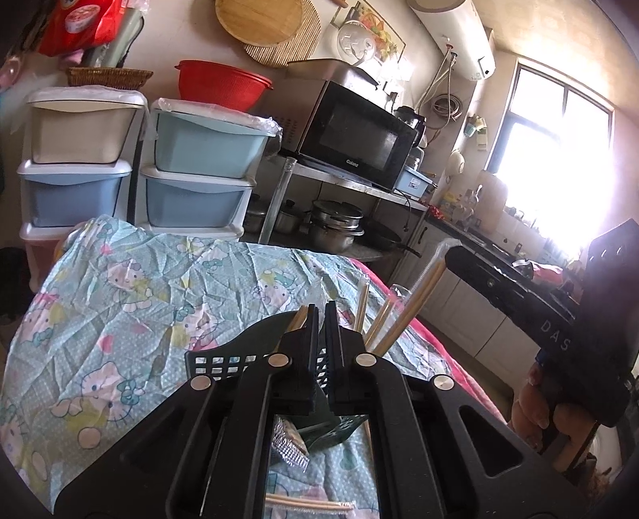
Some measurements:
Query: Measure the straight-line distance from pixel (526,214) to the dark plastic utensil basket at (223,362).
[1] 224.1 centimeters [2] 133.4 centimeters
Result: 1
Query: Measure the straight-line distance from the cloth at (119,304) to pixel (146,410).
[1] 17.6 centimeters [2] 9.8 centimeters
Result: 1
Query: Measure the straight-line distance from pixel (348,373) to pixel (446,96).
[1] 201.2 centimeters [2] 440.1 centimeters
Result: 1
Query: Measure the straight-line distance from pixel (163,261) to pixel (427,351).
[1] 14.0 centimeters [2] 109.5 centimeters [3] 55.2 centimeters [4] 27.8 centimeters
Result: 3
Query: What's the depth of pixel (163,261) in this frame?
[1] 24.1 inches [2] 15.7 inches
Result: 2
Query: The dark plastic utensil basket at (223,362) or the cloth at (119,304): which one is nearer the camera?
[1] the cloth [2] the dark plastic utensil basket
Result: 2
